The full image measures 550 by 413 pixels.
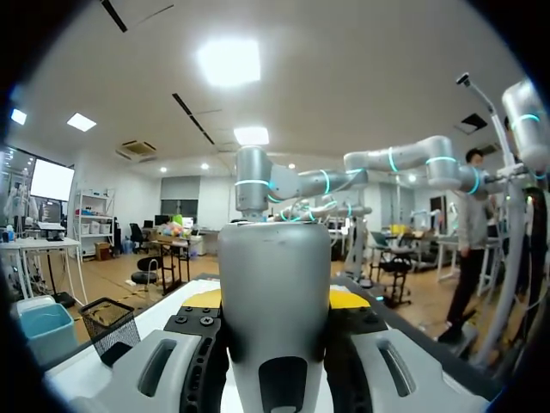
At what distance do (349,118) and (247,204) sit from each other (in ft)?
8.91

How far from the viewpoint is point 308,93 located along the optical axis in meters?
1.95

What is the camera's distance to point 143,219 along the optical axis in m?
4.49

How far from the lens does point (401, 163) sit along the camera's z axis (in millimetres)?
552

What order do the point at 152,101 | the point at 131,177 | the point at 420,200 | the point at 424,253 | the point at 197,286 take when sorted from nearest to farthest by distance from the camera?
the point at 197,286 → the point at 152,101 → the point at 424,253 → the point at 131,177 → the point at 420,200

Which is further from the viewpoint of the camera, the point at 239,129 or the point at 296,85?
the point at 239,129

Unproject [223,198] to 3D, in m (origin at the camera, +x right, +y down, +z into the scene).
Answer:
(-1.559, -0.404, 4.956)

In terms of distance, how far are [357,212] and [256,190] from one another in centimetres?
170.8

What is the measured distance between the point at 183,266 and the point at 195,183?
104.90 inches

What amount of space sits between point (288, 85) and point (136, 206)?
515.0 centimetres

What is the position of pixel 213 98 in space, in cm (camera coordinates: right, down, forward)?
(-88.4, -153.7, 198.7)

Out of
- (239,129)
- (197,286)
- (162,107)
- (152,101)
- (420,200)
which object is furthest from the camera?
(420,200)

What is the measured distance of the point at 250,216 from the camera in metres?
0.50

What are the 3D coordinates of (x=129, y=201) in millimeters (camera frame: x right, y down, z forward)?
(-4300, -313, 3910)

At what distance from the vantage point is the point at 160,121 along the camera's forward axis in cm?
227.5

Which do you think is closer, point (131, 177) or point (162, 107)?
point (162, 107)

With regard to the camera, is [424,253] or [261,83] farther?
[424,253]

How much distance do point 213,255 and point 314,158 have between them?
147.99 inches

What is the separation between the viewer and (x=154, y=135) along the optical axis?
2677 mm

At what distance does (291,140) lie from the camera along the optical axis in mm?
3375

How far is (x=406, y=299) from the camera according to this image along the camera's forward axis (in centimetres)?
175.5

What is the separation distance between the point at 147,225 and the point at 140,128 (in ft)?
11.38

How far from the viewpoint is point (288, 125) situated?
2.81 m
